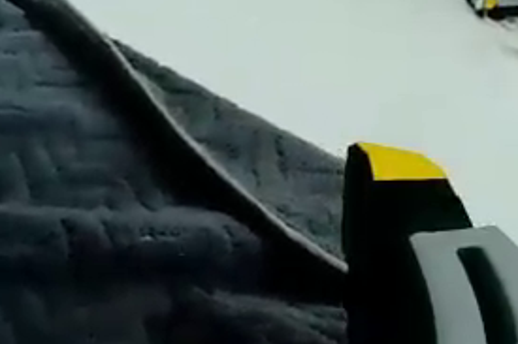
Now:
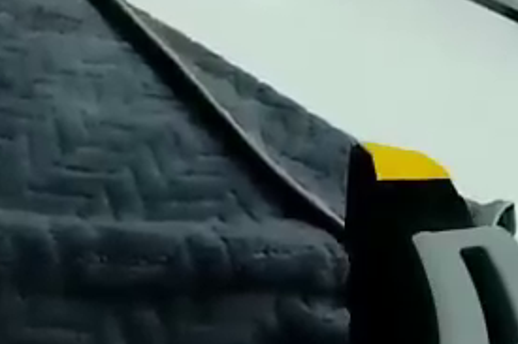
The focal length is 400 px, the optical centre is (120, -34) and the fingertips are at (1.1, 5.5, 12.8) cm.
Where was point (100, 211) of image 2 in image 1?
[26, 197]
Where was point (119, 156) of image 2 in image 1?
[22, 144]
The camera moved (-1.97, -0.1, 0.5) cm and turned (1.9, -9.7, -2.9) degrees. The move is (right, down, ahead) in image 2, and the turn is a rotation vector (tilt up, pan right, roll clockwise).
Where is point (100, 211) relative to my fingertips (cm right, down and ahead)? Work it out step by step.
Same point in image 1: (26, 197)
Lens distortion: too large to triangulate
Depth by eye ≈ 13.8 cm
Right of the camera ≈ -0.8 cm
Down from the camera ≈ 9.9 cm
From the fingertips = (right, down, depth) - fingertips = (-0.8, 9.9, 13.8) - (1.1, 5.5, 12.8) = (-1.9, 4.4, 1.0) cm
Would closing now pinch that exact spot? no
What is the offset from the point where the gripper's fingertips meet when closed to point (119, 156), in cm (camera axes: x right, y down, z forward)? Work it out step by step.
Same point in image 1: (22, 144)
Lens distortion: too large to triangulate
Depth by eye ≈ 17.1 cm
Right of the camera ≈ -0.1 cm
Down from the camera ≈ 8.9 cm
From the fingertips = (right, down, depth) - fingertips = (-0.1, 8.9, 17.1) - (1.1, 5.5, 12.8) = (-1.2, 3.4, 4.3) cm
Would closing now pinch that exact spot? no
